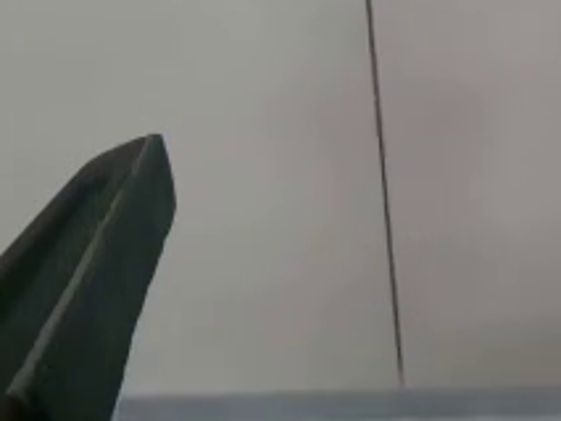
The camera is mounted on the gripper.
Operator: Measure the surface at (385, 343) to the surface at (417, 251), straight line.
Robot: 123 mm
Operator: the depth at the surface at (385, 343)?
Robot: 767 mm
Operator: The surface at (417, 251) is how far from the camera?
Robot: 681 mm
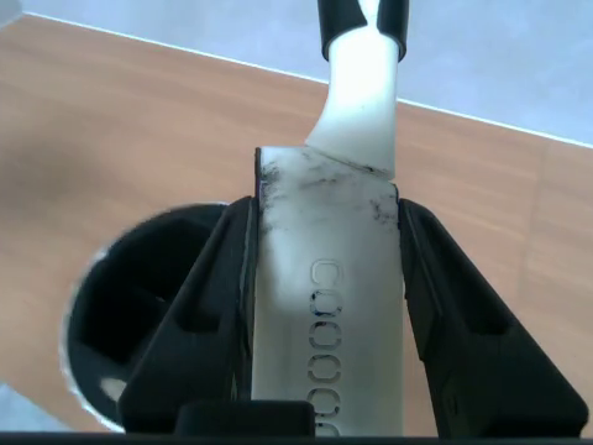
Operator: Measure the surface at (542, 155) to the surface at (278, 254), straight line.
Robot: 579 mm
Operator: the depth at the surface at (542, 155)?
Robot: 567 mm
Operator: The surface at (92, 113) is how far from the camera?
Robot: 693 mm
